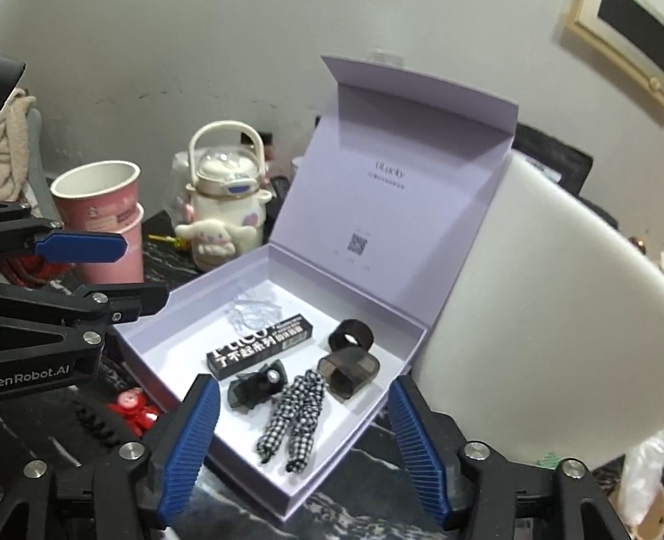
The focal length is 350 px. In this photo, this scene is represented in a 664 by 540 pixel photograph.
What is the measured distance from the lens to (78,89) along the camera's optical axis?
2.298 feet

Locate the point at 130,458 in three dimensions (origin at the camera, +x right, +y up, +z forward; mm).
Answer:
(-47, -44, 64)

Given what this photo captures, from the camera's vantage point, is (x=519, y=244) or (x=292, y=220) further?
(x=292, y=220)

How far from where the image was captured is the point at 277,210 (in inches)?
18.80

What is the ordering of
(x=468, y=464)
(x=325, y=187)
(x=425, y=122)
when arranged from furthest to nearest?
(x=325, y=187) → (x=425, y=122) → (x=468, y=464)

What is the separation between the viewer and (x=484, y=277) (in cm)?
27.8

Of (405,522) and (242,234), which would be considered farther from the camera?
(242,234)

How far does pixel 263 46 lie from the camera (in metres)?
0.536

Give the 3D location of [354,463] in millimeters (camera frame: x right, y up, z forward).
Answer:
(22, -167, 271)

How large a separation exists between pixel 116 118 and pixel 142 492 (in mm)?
928

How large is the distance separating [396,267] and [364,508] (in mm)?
236

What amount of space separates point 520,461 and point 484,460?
228 mm

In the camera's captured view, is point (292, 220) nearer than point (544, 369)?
No

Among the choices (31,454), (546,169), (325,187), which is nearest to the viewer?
(31,454)

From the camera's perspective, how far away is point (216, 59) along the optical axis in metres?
0.571

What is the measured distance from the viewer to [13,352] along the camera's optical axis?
0.236ft

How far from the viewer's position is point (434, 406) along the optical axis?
30.1 centimetres

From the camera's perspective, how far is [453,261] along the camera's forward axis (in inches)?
13.36

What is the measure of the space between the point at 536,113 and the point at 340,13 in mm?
350

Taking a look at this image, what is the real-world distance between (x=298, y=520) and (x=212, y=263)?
0.312 m

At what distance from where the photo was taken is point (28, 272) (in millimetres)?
681

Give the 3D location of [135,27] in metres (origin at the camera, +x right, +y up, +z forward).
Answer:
(-0.435, 0.573, 0.572)

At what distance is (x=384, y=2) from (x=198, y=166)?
1.305 feet
